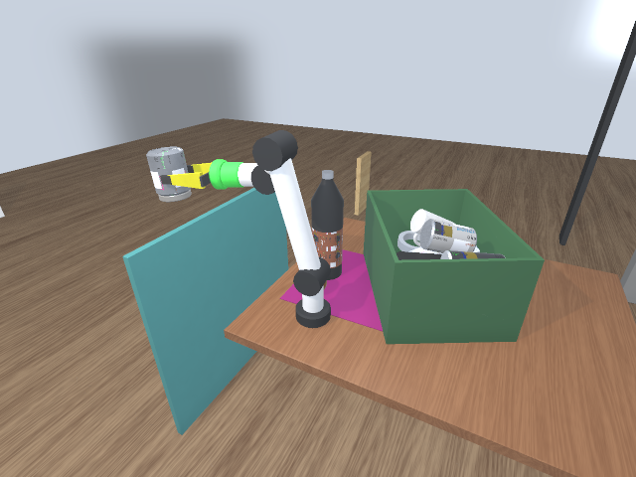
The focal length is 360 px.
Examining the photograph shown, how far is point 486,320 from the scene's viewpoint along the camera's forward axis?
2.592 feet

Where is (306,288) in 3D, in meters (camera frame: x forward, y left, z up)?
(0.816, 0.026, -0.114)

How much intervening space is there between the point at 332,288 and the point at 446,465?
28.58 inches

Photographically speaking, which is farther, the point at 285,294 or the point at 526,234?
the point at 526,234

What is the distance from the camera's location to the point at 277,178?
725 millimetres

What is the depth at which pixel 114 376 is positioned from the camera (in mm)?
1492

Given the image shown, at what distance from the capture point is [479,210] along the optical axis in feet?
3.20

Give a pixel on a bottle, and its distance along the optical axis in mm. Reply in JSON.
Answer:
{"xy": [328, 223], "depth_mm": 951}

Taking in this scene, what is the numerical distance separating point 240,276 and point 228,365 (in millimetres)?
366

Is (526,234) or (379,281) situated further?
(526,234)

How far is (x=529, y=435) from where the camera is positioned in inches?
24.63

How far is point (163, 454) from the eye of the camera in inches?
47.41

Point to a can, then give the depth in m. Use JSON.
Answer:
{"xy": [447, 237], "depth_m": 0.812}

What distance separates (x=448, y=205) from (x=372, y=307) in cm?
40.8

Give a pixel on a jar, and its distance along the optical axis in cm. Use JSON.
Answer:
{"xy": [168, 166], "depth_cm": 81.4}

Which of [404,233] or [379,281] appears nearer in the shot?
[379,281]

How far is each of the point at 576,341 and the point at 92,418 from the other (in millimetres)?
1568

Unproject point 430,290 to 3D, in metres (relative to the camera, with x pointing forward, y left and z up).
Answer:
(0.748, -0.235, -0.109)

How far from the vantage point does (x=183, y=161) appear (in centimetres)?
84.1

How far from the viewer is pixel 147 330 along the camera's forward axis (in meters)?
1.04
